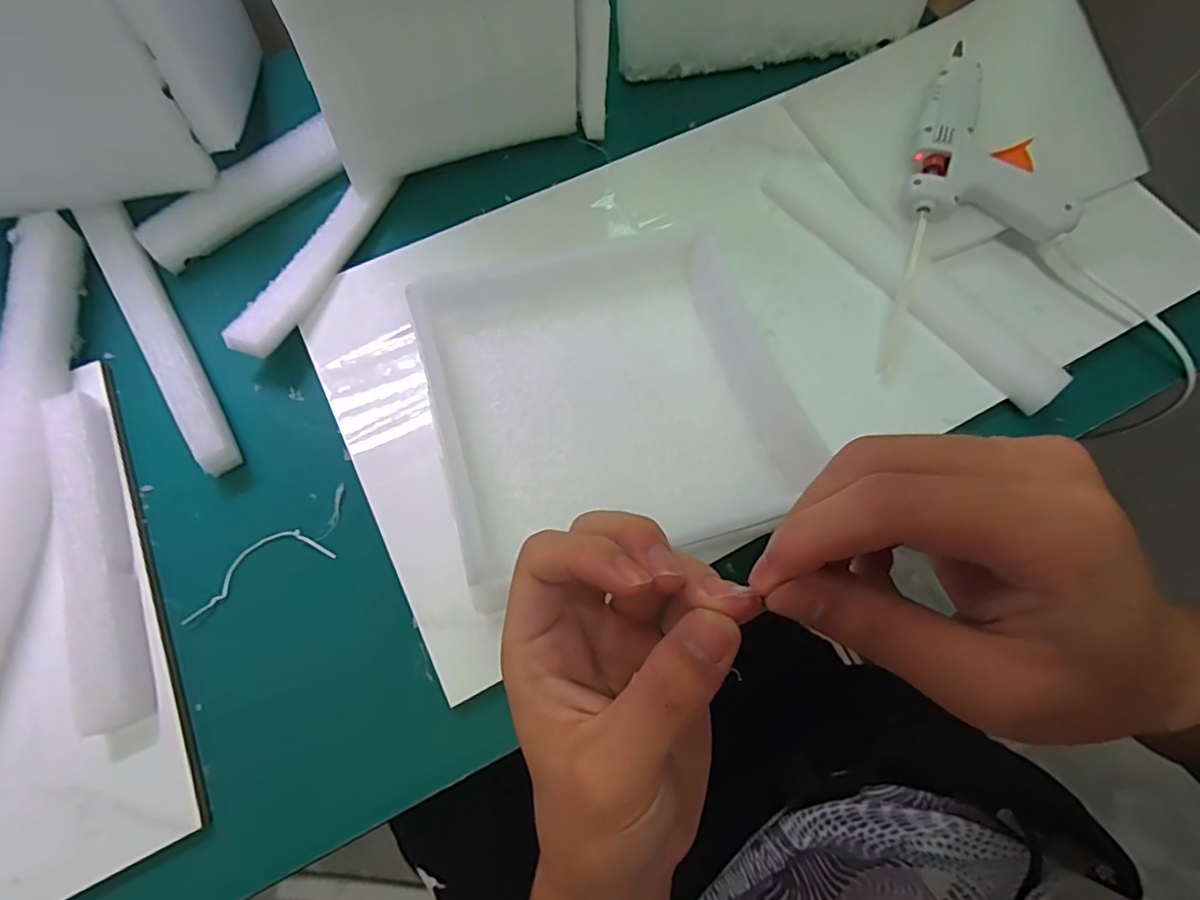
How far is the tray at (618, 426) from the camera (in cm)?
34.1
